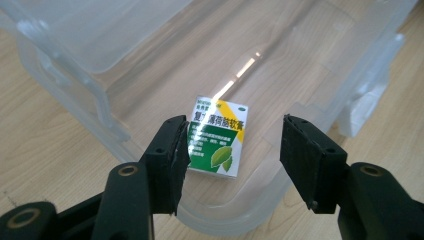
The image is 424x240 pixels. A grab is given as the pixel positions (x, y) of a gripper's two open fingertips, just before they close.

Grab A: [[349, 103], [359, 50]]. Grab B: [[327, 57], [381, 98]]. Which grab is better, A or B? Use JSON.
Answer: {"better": "B", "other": "too_narrow"}

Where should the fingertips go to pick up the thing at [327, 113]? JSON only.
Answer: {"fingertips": [[327, 43], [382, 118]]}

